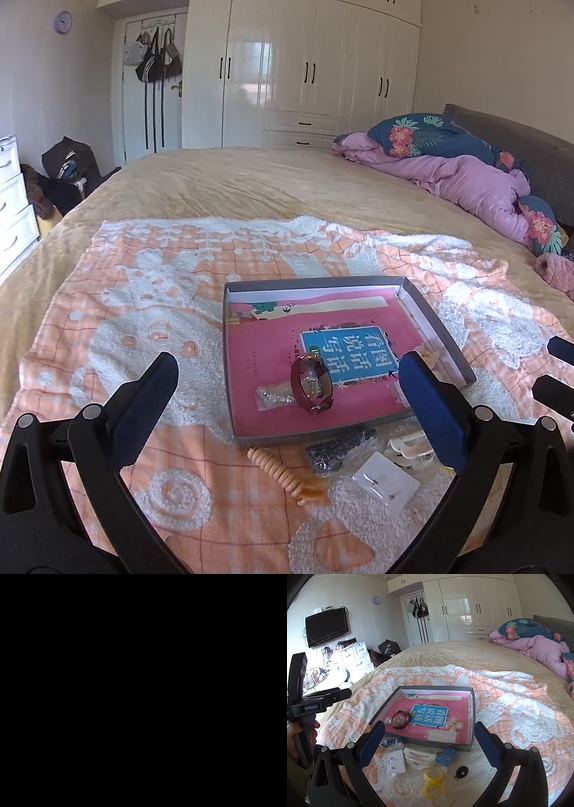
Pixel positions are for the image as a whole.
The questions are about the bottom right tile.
Is pixel column 423, row 622 nearer than 7 m to the camera or not? (yes/no)
yes
Pixel column 431, row 733 further away than pixel column 357, row 711? (yes/no)
no
Is pixel column 384, row 630 more in the foreground than pixel column 365, row 629? (yes/no)
no
What distance is pixel column 388, row 646 from the camera at (m)? Tell me briefly.
It's 2.15 m away.
Please determine how far apart pixel column 384, row 630 and pixel column 431, row 733 are. (Unit: m) Tell me briefly.
About 2.73 m apart.
